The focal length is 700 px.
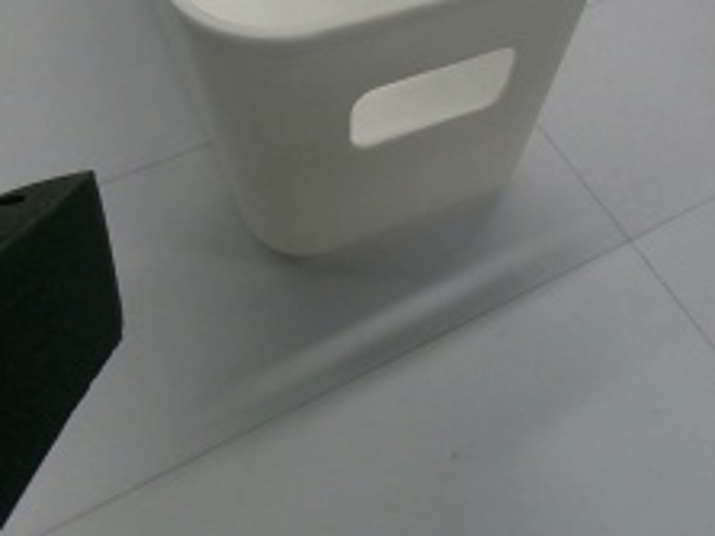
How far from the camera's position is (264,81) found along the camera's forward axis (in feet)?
0.442

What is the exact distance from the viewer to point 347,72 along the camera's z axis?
5.40 inches

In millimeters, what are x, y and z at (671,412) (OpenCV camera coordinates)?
(86, 40, 185)

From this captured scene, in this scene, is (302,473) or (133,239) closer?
(302,473)

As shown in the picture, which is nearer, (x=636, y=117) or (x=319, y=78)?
(x=319, y=78)

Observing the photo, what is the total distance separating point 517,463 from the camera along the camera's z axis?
179 mm

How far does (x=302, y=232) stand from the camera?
0.192 m

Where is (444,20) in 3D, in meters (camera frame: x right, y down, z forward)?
(0.017, -0.048, 0.134)

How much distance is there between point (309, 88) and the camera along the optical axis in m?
0.138

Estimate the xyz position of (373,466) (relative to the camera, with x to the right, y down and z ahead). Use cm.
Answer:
(0.4, 5.1, 18.0)

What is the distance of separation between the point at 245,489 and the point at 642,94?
18.5 cm

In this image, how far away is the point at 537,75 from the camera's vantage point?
167mm

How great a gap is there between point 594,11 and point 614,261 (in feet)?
0.364

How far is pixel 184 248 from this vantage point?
0.695 feet

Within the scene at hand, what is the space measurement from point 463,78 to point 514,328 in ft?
0.305

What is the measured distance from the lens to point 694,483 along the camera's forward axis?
0.176 m

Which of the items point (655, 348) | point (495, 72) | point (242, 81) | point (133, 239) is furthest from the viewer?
point (133, 239)

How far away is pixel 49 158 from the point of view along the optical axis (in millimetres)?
228

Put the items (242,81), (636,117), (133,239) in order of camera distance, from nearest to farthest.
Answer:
(242,81) < (133,239) < (636,117)

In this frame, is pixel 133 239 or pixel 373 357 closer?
pixel 373 357

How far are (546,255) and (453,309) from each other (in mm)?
35

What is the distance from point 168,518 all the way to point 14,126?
0.139 meters

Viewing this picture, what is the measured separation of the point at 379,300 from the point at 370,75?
0.078 meters
